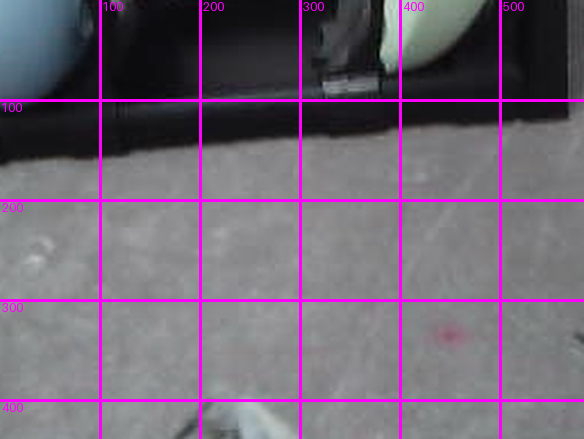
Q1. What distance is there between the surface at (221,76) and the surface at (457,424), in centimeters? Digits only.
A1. 22.9

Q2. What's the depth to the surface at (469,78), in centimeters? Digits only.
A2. 39.1

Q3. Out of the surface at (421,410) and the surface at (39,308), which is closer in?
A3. surface at (421,410)

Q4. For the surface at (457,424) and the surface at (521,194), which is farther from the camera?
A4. surface at (521,194)

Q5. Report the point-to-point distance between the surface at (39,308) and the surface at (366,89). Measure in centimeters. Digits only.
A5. 14.9

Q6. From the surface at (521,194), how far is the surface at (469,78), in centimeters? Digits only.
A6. 5.7

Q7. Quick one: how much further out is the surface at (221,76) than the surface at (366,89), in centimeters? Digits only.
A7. 6.1

